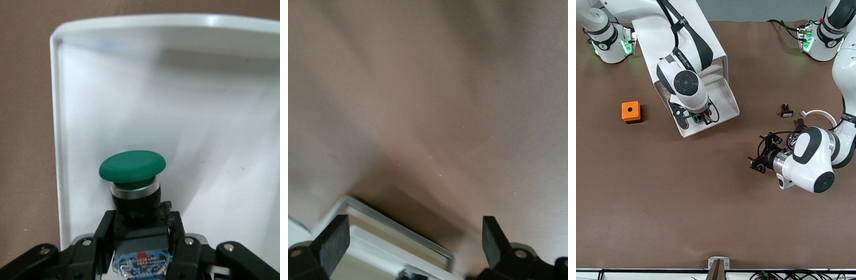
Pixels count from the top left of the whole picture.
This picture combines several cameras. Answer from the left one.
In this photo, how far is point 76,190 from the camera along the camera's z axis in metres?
0.154

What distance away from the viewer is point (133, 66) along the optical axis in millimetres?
146

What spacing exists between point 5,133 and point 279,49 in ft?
0.817

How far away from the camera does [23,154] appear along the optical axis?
24.0 centimetres

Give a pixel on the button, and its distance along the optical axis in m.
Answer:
(132, 168), 0.127 m

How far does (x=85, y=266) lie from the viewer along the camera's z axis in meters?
0.093

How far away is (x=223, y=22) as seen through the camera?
8.6 centimetres

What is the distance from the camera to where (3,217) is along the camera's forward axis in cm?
25.7

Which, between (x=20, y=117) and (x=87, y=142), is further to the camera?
(x=20, y=117)

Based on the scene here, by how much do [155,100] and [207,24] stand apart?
0.076 m

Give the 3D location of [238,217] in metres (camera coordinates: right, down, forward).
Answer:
(0.085, 0.067, 0.187)

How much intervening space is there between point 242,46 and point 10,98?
0.683ft

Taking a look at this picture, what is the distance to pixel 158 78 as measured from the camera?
15.5 centimetres

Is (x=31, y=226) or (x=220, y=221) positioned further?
(x=31, y=226)

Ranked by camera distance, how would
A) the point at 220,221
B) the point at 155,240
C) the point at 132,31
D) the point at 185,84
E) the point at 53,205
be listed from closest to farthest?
the point at 132,31
the point at 155,240
the point at 185,84
the point at 220,221
the point at 53,205

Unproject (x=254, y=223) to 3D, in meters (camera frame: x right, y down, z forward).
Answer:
(0.099, 0.073, 0.187)

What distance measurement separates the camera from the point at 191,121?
6.57 inches

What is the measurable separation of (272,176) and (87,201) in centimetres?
14.5
